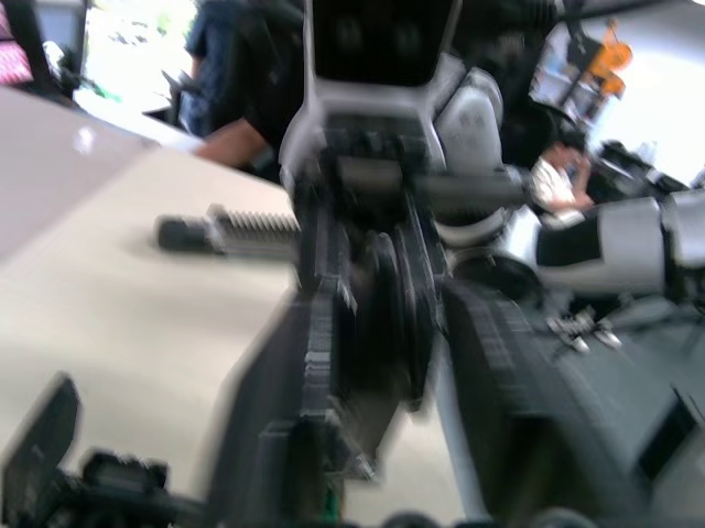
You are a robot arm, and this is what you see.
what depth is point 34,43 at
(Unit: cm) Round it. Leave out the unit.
87

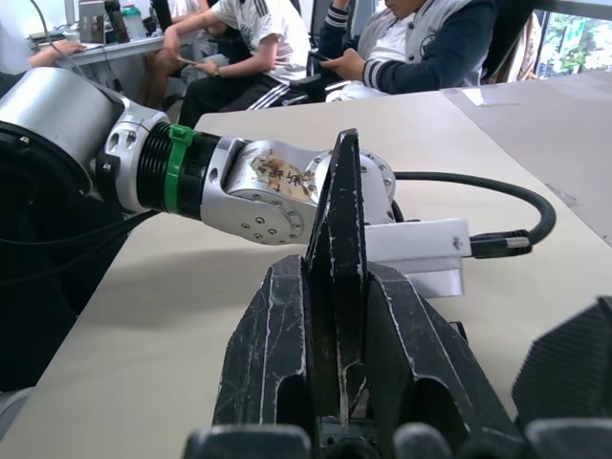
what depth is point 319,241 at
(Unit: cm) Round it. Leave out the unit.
9

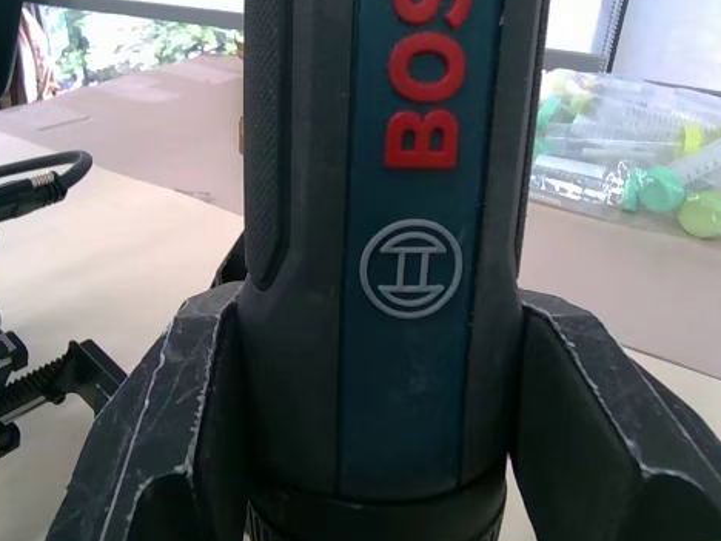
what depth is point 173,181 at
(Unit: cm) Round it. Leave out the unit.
49

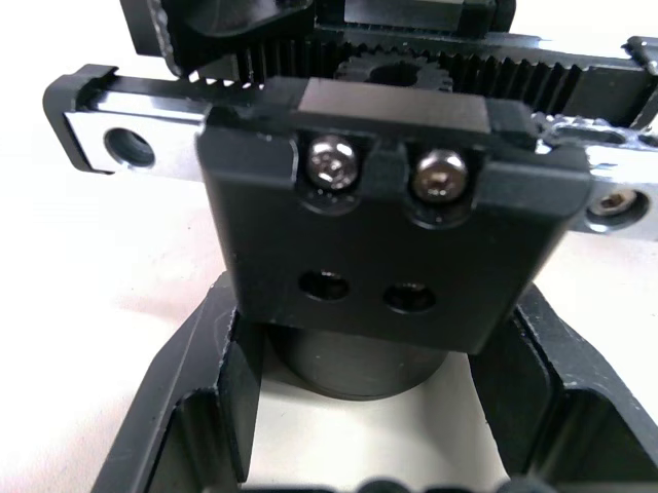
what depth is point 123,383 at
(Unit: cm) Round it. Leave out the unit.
9

